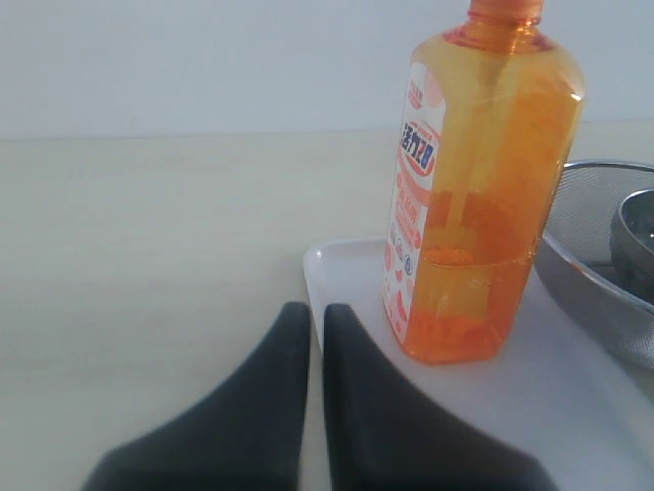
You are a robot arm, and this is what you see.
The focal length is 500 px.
[request] For this photo, is the surface at (648, 102) or the surface at (445, 328) closer to the camera?
[reply] the surface at (445, 328)
[request] distance from camera to the surface at (105, 376)?
[reply] 34.0 cm
[request] Of the surface at (485, 131) and the surface at (216, 201), which is a longer way from the camera?
[reply] the surface at (216, 201)
[request] the depth at the surface at (16, 194)?
[reply] 53.8 cm
[request] Depth reading at the surface at (616, 122)?
[reply] 74.0 cm
